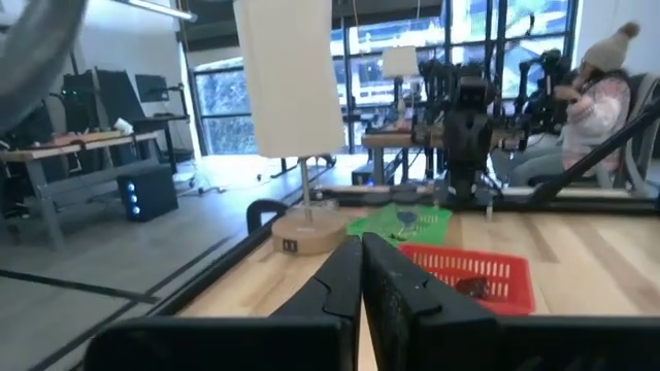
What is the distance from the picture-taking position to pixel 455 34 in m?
4.52

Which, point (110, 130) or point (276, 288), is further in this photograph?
point (110, 130)

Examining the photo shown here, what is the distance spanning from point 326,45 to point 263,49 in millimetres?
106

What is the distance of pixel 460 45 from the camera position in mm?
4551

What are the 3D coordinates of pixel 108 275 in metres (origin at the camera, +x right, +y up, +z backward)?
(-1.593, -0.621, -2.357)

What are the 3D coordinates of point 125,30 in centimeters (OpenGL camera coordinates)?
(-272.2, 208.6, -434.5)

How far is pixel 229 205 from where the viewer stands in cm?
374.0

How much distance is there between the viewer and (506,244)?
54.9 cm

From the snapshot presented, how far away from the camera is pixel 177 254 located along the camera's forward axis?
2.64 metres

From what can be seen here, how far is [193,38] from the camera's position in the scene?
198.26 inches

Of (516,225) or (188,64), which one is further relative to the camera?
(188,64)

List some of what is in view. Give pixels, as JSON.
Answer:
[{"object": "person", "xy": [604, 93]}]

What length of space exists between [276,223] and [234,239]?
233.7cm

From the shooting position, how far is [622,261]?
47.2 centimetres

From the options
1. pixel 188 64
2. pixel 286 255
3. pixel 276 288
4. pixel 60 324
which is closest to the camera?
pixel 276 288

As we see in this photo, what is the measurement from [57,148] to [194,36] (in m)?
2.97

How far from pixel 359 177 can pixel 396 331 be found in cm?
278.9

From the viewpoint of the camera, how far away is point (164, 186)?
364.7 centimetres
